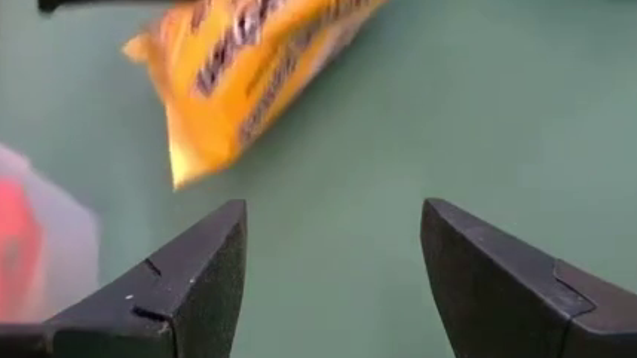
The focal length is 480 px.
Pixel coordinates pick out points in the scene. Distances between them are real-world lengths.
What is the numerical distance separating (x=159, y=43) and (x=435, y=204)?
162 mm

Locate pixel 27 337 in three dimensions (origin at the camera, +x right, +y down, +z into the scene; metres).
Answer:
(-0.021, 0.011, 0.035)

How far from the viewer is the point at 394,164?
18.4 centimetres

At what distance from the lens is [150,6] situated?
1.062 feet

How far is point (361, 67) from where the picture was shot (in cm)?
21.2

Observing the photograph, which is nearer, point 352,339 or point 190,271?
point 190,271

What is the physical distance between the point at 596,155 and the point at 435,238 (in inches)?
3.23

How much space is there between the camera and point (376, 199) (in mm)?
180

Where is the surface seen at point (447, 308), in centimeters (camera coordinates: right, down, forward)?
(2.5, 2.5, 9.7)

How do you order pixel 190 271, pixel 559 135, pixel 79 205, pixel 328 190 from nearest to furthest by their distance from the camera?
pixel 190 271
pixel 559 135
pixel 328 190
pixel 79 205

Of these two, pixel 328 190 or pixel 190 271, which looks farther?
pixel 328 190

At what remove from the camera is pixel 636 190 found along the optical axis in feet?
0.470

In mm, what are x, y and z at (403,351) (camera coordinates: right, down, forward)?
(26, 52, 153)

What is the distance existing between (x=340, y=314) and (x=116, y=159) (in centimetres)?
16.2

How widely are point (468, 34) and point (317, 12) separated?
0.062 meters

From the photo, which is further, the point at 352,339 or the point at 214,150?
the point at 214,150

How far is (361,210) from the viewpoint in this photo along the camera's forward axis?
181 millimetres

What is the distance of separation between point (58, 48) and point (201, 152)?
0.245 meters

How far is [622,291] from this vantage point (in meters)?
0.070

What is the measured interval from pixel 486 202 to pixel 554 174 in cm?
2.2

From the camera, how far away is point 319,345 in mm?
166

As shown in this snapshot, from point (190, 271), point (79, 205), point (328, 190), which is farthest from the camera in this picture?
point (79, 205)

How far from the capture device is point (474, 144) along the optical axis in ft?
0.565
